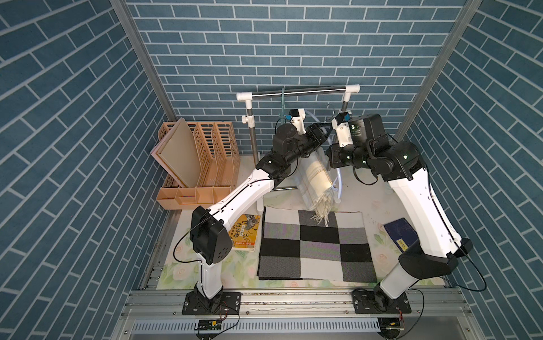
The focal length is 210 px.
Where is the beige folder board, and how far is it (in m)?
(178, 149), 0.949 m
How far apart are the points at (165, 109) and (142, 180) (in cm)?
36.9
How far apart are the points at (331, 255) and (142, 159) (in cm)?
86.2
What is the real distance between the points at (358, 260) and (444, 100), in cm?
74.7
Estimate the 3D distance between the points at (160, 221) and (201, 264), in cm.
54.5
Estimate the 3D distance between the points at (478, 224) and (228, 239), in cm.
81.6
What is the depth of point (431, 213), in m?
0.416
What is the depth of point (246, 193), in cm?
52.7
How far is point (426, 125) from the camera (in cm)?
96.4
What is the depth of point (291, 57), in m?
0.849
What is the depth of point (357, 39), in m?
0.804
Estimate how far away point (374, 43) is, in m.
0.810
